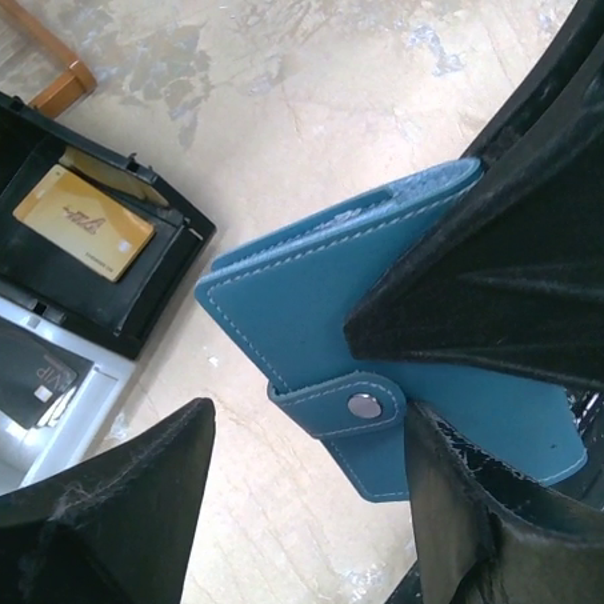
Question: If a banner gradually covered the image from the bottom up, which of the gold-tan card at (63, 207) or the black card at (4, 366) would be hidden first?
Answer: The black card

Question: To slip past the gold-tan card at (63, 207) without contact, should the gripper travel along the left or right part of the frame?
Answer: Right

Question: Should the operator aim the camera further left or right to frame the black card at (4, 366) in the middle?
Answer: Left

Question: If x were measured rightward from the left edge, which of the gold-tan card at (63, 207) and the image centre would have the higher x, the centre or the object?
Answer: The centre

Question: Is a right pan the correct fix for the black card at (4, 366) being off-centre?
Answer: No

